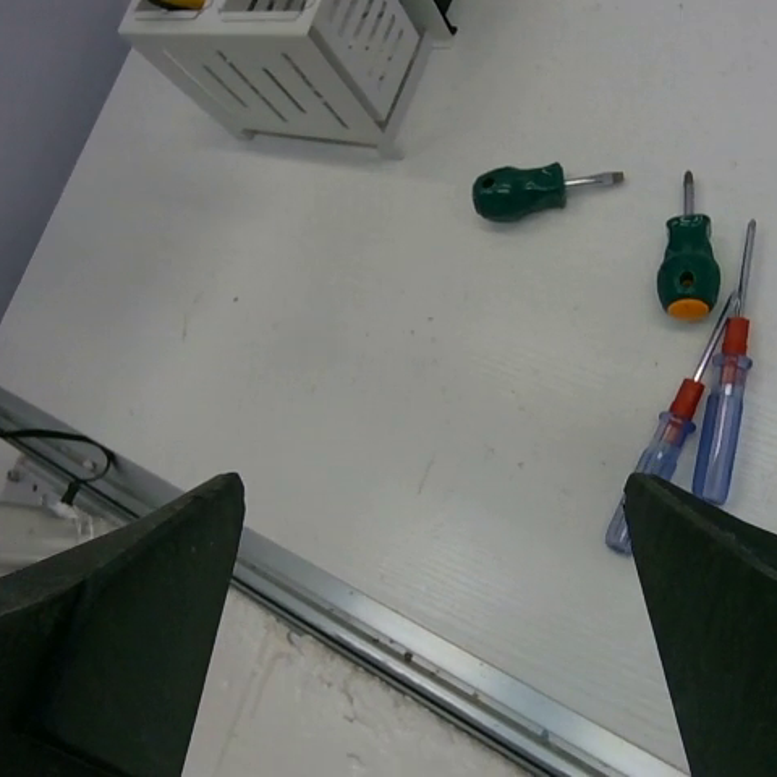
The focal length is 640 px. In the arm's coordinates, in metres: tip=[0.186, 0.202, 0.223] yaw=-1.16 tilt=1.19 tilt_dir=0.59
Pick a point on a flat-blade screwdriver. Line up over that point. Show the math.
Flat-blade screwdriver: pixel (724, 411)
Where the gripper would land: (610, 552)
Error right in the image ≈ 0.069 m
Error up in the image ≈ 0.068 m
Image right, in the arm's axes = (cos(yaw), sin(yaw)) = (cos(-1.16), sin(-1.16)) = (0.399, -0.917)
Image up, in the arm's axes = (-sin(yaw), cos(yaw)) = (0.917, 0.399)
Move = error right × image right + error up × image up = 0.069 × (0.399, -0.917) + 0.068 × (0.917, 0.399) = (0.090, -0.036) m
Goal = tip + move = (0.186, 0.202) + (0.090, -0.036) = (0.276, 0.166) m
Distance to move = √(0.090² + (-0.036)²) = 0.097 m
Already lined up (within 0.02 m)? 0.097 ≥ 0.02, so no
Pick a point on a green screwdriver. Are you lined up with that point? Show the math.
Green screwdriver: pixel (687, 275)
Where the gripper would land: (610, 552)
Error right in the image ≈ 0.060 m
Error up in the image ≈ 0.143 m
Image right, in the arm's axes = (cos(yaw), sin(yaw)) = (cos(-1.16), sin(-1.16)) = (0.399, -0.917)
Image up, in the arm's axes = (-sin(yaw), cos(yaw)) = (0.917, 0.399)
Move = error right × image right + error up × image up = 0.060 × (0.399, -0.917) + 0.143 × (0.917, 0.399) = (0.155, 0.002) m
Goal = tip + move = (0.186, 0.202) + (0.155, 0.002) = (0.341, 0.204) m
Distance to move = √(0.155² + 0.002²) = 0.155 m
Lined up (within 0.02 m)? 0.155 ≥ 0.02, so no
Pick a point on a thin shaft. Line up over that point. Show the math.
Thin shaft: pixel (724, 316)
Where the gripper would land: (610, 552)
Error right in the image ≈ 0.076 m
Error up in the image ≈ 0.124 m
Image right, in the arm's axes = (cos(yaw), sin(yaw)) = (cos(-1.16), sin(-1.16)) = (0.399, -0.917)
Image up, in the arm's axes = (-sin(yaw), cos(yaw)) = (0.917, 0.399)
Move = error right × image right + error up × image up = 0.076 × (0.399, -0.917) + 0.124 × (0.917, 0.399) = (0.144, -0.020) m
Goal = tip + move = (0.186, 0.202) + (0.144, -0.020) = (0.330, 0.182) m
Distance to move = √(0.144² + (-0.020)²) = 0.145 m
Already lined up (within 0.02 m)? 0.145 ≥ 0.02, so no
